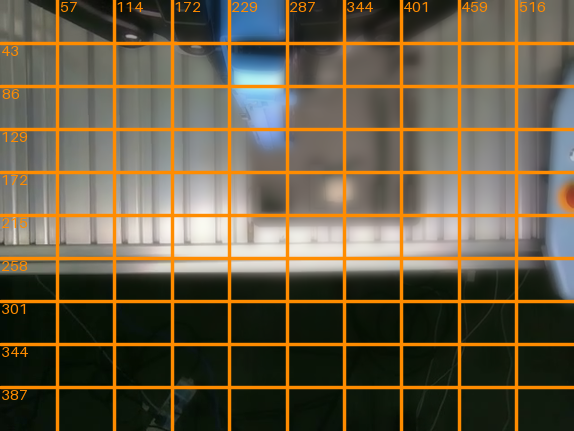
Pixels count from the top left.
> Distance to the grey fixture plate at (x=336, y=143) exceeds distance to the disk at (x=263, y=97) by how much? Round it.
12 in
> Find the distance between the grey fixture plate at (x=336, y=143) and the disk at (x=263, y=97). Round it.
12 in
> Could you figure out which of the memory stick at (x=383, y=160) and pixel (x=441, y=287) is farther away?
Pixel (x=441, y=287)
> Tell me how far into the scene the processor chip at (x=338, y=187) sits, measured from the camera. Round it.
17 in
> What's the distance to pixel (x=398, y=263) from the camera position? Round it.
18 in
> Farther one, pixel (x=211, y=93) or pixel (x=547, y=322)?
Pixel (x=547, y=322)
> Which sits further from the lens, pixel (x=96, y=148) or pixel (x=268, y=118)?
Pixel (x=96, y=148)
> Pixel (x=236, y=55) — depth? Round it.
5 in
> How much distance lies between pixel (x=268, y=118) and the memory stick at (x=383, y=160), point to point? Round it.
11 in
